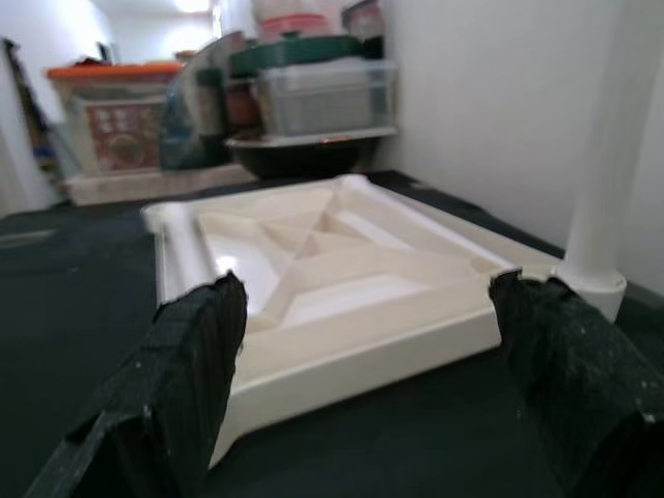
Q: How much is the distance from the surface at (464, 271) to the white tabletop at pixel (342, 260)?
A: It comes to 117 mm.
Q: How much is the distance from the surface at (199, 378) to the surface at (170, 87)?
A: It comes to 1193 mm.
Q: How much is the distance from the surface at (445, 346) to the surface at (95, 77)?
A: It comes to 1136 mm.
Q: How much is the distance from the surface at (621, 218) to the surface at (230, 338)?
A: It comes to 328 mm.
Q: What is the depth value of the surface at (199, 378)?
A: The surface at (199, 378) sits about 77 mm away.
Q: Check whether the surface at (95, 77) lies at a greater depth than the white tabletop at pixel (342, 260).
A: Yes.
